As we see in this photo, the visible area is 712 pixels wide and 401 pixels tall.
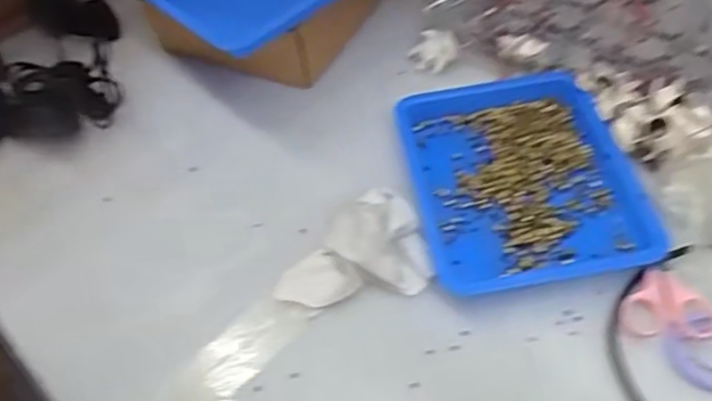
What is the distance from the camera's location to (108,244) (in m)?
0.584

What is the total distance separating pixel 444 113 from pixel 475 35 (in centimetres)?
10.4

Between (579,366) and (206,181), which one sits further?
(206,181)

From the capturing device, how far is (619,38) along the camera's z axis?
24.85 inches

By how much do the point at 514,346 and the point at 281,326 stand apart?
17.3 centimetres

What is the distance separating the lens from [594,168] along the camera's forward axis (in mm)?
567

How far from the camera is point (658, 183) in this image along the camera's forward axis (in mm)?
533

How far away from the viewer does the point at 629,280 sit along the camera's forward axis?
0.498 meters

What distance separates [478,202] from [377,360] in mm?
162

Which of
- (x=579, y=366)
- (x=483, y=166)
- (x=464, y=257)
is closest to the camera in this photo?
(x=579, y=366)

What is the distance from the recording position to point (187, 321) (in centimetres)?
53.1

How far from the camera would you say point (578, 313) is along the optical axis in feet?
1.608

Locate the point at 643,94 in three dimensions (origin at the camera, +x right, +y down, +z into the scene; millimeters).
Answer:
(246, -90, 573)

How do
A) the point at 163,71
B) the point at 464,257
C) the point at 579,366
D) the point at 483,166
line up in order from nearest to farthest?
the point at 579,366 < the point at 464,257 < the point at 483,166 < the point at 163,71

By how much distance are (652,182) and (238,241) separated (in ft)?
1.116

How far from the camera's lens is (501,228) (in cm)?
54.5

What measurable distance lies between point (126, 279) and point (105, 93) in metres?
0.226

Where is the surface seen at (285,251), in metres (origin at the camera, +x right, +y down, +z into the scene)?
(-0.057, 0.042, 0.557)

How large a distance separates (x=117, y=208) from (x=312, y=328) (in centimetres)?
22.2

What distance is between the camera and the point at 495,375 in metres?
0.470

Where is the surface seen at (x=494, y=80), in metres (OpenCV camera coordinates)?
(0.129, -0.112, 0.631)

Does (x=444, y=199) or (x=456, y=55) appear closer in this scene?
(x=444, y=199)

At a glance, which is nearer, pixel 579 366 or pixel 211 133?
pixel 579 366
